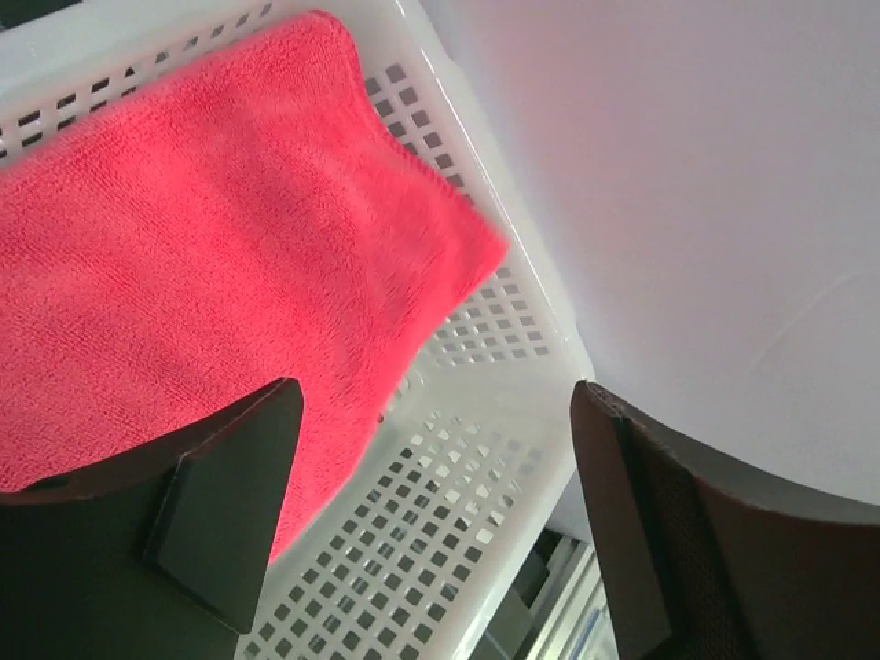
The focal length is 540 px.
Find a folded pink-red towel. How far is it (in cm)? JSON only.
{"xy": [206, 234], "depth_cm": 19.3}
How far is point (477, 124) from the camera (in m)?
0.233
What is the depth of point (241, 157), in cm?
19.6
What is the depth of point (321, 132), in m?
0.211
